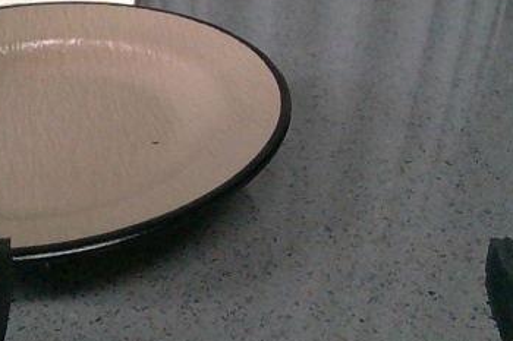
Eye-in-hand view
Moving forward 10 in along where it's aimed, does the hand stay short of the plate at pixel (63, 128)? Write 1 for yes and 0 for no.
0
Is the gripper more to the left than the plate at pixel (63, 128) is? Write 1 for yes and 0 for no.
0
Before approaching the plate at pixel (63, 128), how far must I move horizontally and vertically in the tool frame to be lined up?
left: 2.8 in, down: 3.1 in
